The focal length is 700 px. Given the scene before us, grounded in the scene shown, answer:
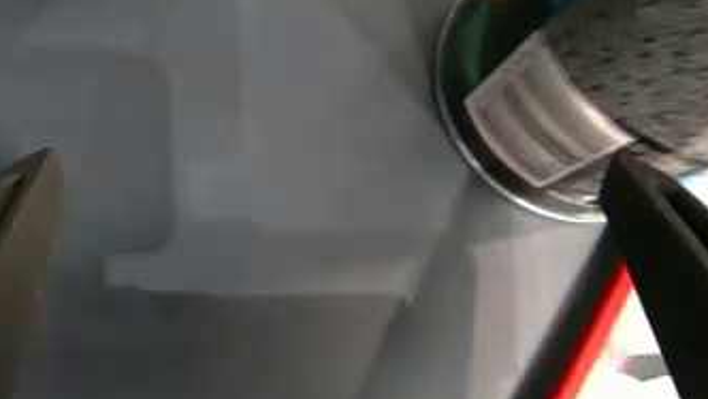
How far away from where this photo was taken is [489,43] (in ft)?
0.47

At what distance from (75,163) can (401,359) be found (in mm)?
85

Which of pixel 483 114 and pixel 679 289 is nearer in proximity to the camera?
pixel 679 289

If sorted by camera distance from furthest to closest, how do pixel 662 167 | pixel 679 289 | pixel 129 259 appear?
pixel 129 259 → pixel 662 167 → pixel 679 289

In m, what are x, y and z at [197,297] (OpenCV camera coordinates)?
(-0.035, 0.022, 0.151)

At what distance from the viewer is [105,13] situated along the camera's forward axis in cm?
16.4

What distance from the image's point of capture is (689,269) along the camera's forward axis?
10.5cm

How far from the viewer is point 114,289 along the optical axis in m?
0.15

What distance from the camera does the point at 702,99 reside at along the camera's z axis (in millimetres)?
108

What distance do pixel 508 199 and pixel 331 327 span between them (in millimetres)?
52

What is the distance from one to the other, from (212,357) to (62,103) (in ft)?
0.22

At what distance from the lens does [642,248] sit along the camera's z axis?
119 mm

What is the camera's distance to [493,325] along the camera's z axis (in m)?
0.16

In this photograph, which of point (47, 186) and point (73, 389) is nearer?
point (47, 186)

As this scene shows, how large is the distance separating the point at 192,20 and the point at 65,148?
0.04m

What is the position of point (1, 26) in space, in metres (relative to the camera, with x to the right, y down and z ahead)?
(-0.083, -0.041, 0.158)

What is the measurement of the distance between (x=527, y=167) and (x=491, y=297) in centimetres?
3.2

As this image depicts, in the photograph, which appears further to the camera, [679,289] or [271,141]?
[271,141]

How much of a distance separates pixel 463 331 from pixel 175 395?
6.5 centimetres

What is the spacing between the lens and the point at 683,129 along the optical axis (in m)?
0.12

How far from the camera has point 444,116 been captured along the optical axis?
0.560 feet

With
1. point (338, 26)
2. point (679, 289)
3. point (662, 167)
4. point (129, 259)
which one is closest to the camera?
point (679, 289)

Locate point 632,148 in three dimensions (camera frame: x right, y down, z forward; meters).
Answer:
(0.048, -0.009, 0.127)
